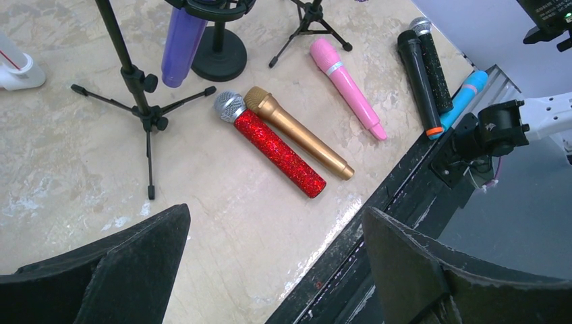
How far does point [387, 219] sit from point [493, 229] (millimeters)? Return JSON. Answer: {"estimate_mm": 635}
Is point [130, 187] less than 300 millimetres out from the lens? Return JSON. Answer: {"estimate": false}
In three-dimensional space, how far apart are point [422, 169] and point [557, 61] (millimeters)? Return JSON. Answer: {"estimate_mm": 424}
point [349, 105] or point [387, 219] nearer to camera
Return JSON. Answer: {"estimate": "point [387, 219]"}
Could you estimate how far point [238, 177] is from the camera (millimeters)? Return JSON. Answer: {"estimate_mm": 487}
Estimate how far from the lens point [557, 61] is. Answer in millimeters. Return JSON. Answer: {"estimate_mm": 664}
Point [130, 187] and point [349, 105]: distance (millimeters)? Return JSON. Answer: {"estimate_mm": 416}
